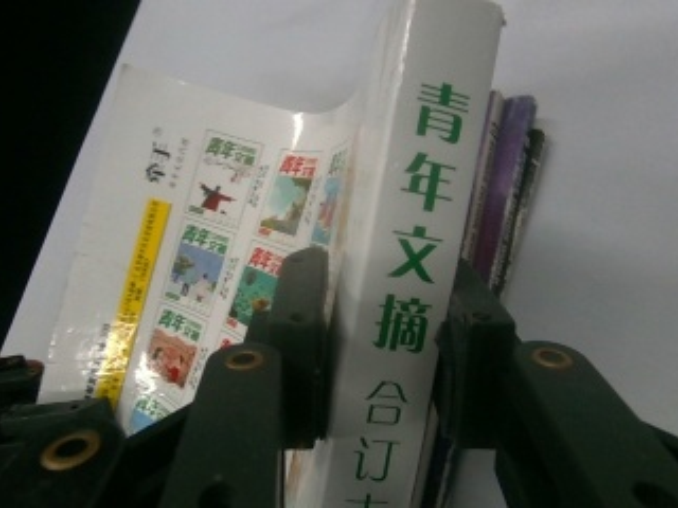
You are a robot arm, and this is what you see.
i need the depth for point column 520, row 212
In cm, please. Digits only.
16.0

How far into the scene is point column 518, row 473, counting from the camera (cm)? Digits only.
6.5

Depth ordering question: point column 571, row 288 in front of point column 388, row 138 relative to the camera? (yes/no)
no

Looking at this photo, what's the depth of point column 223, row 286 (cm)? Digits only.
18.1

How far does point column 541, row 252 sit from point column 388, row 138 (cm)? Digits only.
9.9

